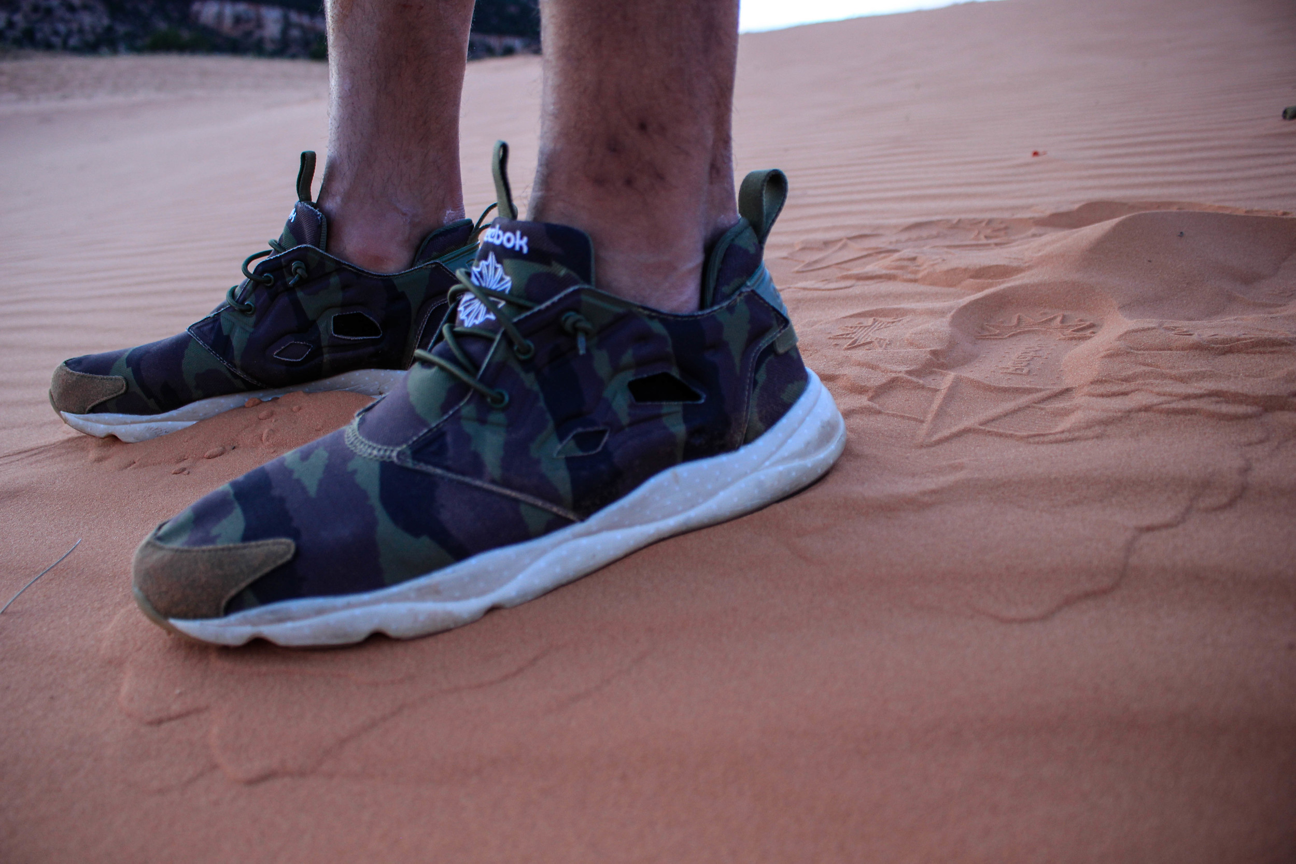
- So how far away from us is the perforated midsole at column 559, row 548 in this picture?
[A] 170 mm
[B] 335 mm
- [B] 335 mm
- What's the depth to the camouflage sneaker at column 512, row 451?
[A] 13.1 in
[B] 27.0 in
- [A] 13.1 in
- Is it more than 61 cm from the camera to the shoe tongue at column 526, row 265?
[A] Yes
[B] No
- [B] No
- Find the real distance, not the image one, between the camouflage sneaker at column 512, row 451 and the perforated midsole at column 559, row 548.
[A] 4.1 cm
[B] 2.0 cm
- [A] 4.1 cm
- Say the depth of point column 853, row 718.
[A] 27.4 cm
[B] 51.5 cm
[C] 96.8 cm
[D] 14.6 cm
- [A] 27.4 cm
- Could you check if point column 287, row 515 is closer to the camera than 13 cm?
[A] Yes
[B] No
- [B] No
